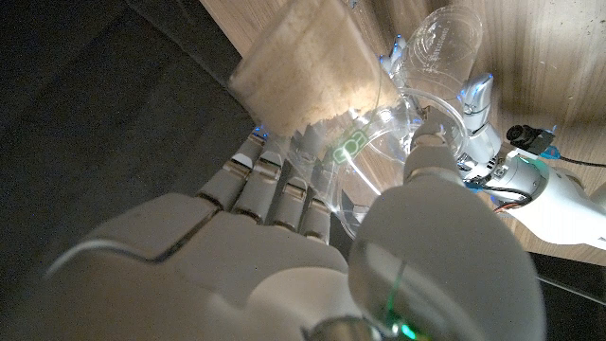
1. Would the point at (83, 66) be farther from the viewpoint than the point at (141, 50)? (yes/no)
no
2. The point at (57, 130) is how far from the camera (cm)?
31.4 cm
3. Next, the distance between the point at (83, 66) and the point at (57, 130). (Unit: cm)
10.0 cm
